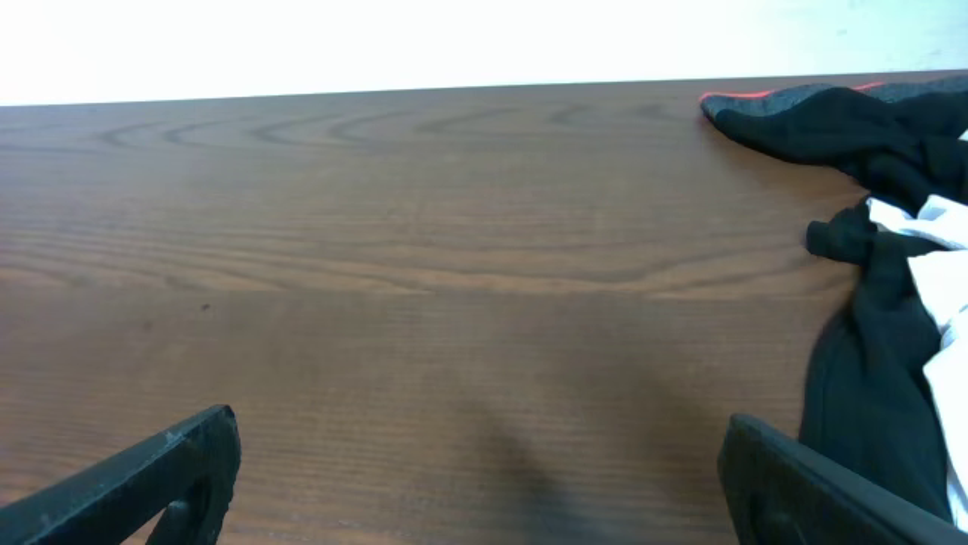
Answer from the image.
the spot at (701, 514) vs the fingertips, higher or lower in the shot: lower
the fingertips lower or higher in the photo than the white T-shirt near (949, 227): lower
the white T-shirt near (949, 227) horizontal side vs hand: right
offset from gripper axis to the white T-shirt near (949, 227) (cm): right: 27.3, then down: 2.4
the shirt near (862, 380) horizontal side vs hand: right
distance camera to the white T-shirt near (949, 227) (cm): 28.4
